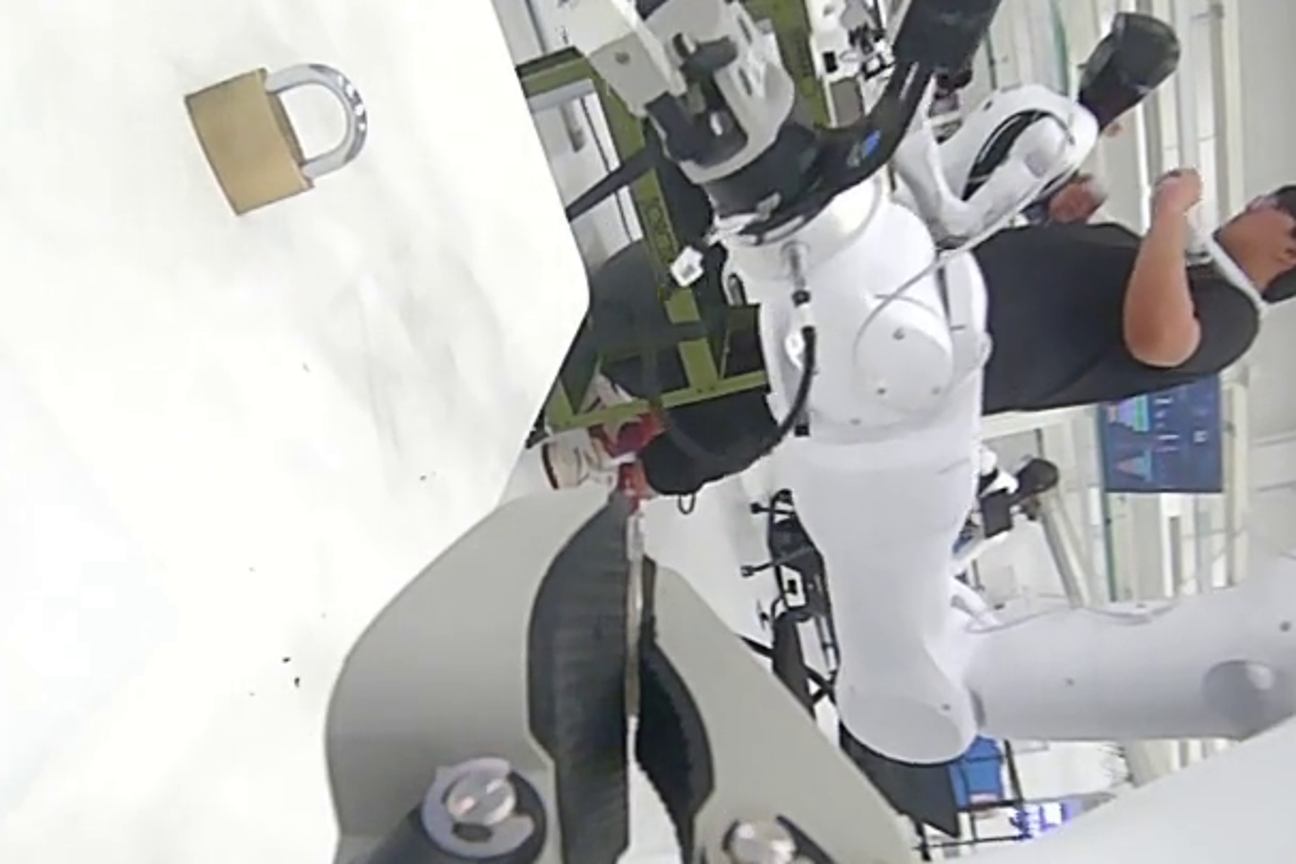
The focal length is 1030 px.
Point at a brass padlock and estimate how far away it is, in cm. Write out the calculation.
Pixel: (246, 131)
Endpoints: (261, 71), (307, 188)
Apparent size = sqrt((307 - 261)**2 + (188 - 71)**2) = 126 px
Real size ~ 4.3 cm
Distance = focal length * real size / apparent size = 1030 * 4.3 / 126 = 35.2 cm
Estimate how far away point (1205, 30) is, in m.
5.028
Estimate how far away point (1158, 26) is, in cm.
231.9
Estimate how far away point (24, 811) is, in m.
0.253
